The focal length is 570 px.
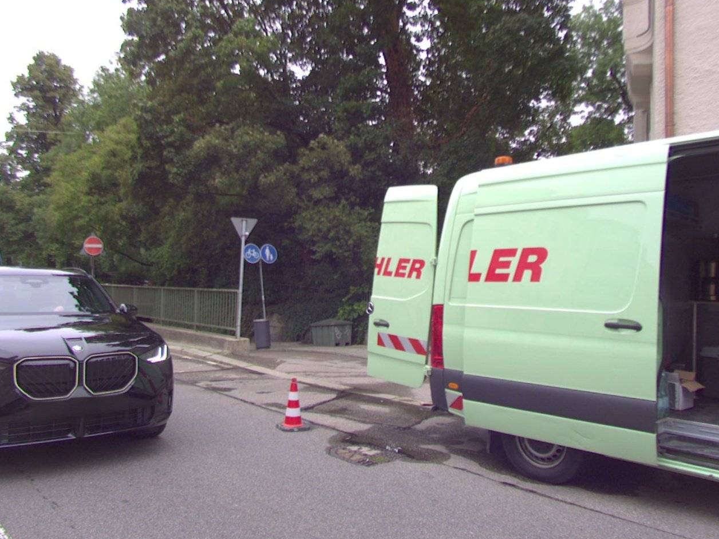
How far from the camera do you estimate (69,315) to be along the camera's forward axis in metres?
6.69

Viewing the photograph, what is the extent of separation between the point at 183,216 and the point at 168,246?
62.2 inches

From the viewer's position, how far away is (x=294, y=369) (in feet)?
34.7

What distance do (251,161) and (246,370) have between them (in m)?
9.49

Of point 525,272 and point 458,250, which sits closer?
point 525,272

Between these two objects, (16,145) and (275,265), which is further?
(16,145)

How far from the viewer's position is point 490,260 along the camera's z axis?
4789 millimetres

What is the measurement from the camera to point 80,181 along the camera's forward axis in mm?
26927

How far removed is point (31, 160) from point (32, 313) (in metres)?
50.6

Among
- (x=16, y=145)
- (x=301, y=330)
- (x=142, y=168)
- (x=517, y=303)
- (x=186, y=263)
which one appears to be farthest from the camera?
(x=16, y=145)

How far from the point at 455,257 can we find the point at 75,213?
82.6 ft

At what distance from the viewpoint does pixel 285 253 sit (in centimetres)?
2508

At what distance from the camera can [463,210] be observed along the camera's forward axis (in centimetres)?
526

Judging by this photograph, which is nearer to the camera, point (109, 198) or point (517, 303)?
point (517, 303)

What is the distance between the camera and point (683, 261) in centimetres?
378

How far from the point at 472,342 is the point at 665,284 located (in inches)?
59.7

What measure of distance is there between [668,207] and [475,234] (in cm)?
159

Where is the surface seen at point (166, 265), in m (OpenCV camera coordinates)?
(-9.64, -0.16, 28.09)

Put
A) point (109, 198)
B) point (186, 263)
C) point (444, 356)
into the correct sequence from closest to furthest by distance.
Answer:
point (444, 356) < point (186, 263) < point (109, 198)

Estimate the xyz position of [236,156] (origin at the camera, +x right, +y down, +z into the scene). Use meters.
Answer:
(-4.02, -3.58, 18.46)

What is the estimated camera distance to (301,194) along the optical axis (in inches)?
795

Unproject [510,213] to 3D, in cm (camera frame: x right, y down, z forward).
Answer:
(123, -45, 475)

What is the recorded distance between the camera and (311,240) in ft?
57.3
